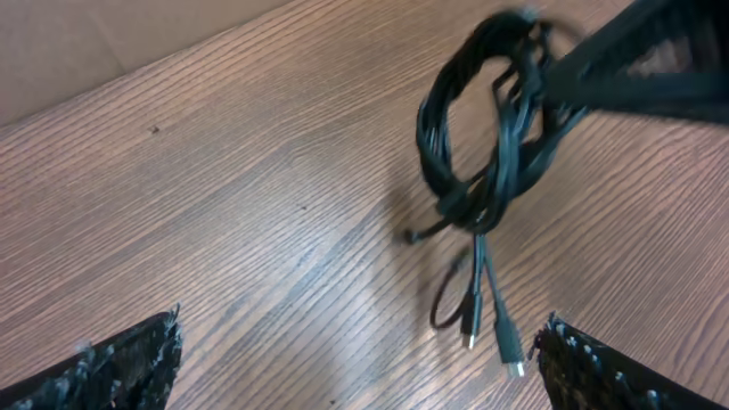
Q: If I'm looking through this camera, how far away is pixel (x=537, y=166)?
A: Close to 0.171 m.
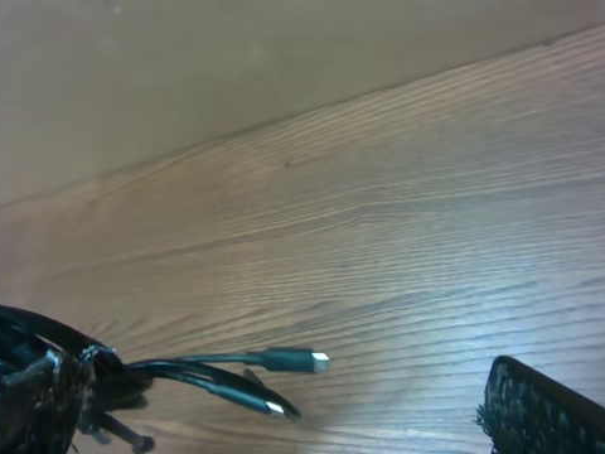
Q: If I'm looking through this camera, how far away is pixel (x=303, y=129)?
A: Close to 0.533 m.
